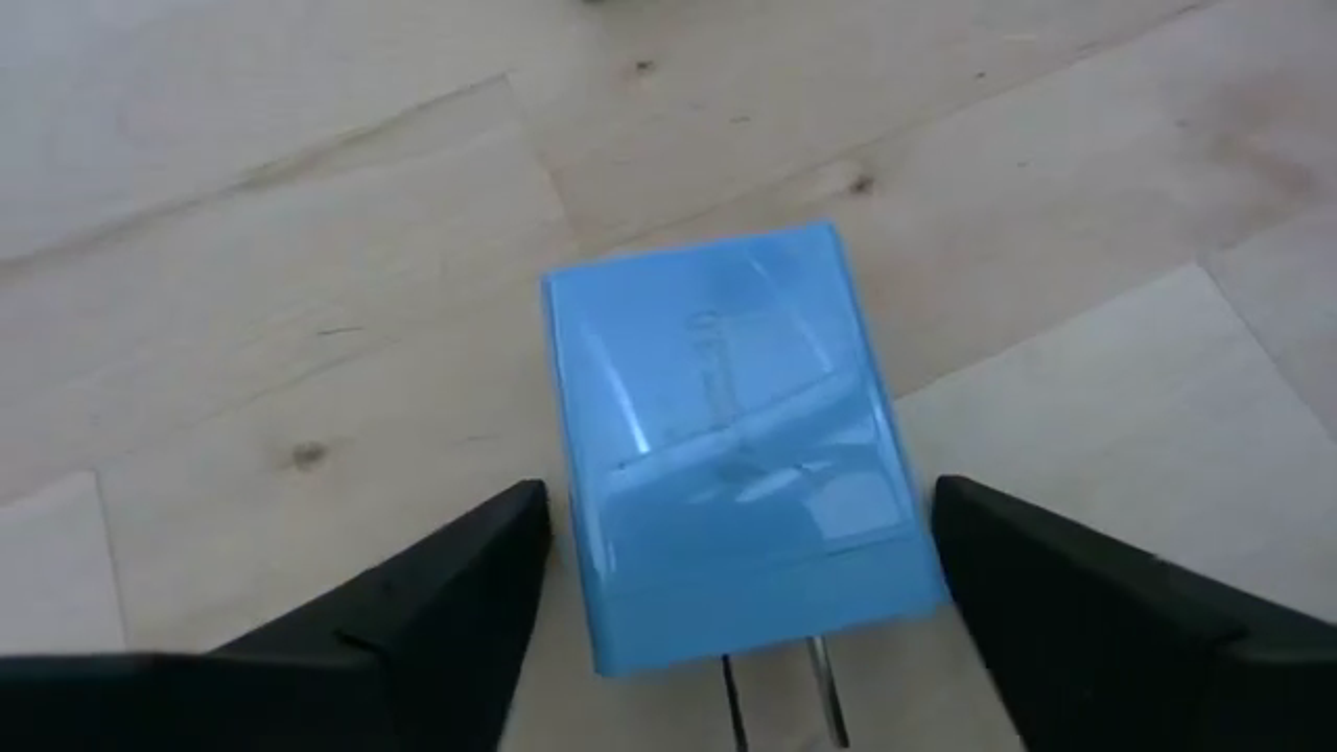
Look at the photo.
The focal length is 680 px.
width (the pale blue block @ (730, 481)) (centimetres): 4.2
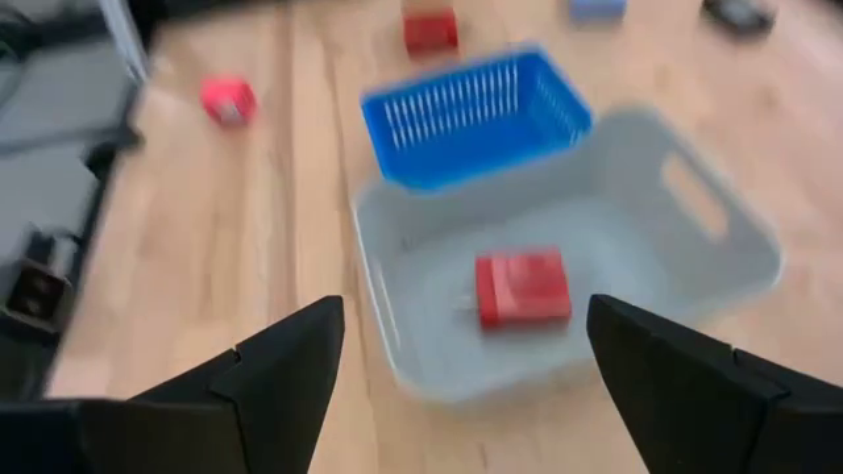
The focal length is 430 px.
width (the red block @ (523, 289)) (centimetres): 5.5
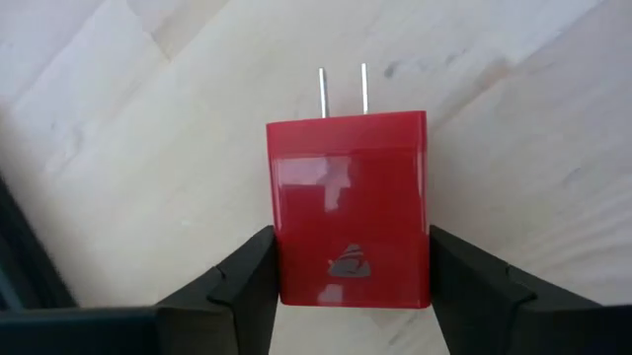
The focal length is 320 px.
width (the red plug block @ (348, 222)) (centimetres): 4.3
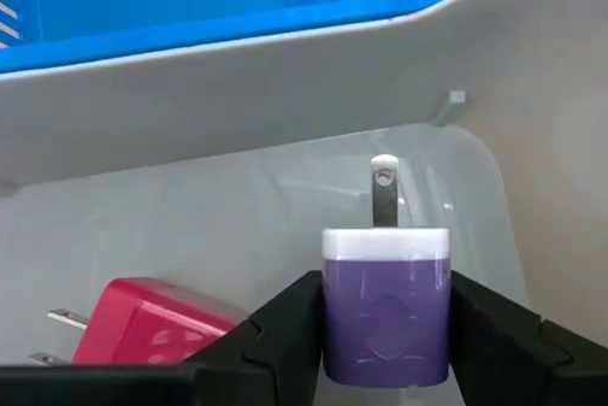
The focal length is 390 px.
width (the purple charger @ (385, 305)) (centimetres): 2.7
